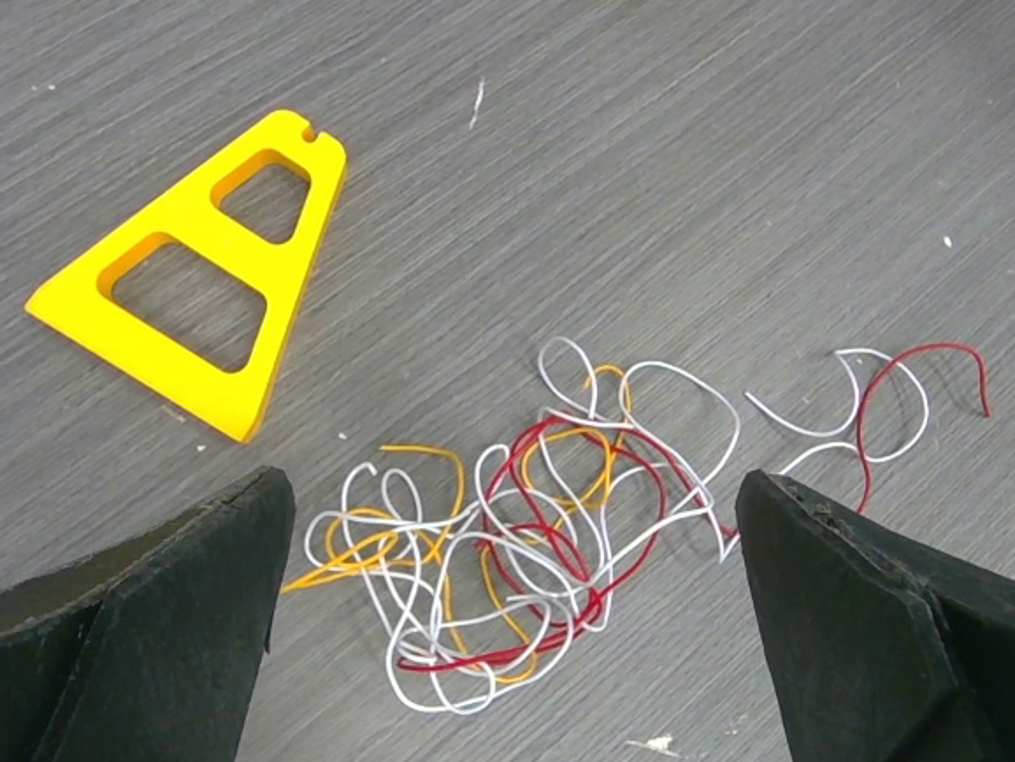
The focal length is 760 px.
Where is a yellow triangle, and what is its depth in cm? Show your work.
Location: (72, 306)
Opposite edges: (134, 379), (297, 116)
Apparent span = √((297 − 134)² + (379 − 116)²) = 309 px
Real span ≈ 12.3 cm
Depth = focal length × real span ÷ apparent span = 760 × 12.3 ÷ 309 = 30.3 cm
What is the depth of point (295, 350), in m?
0.316
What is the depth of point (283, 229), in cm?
32.0
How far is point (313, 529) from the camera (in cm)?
31.0
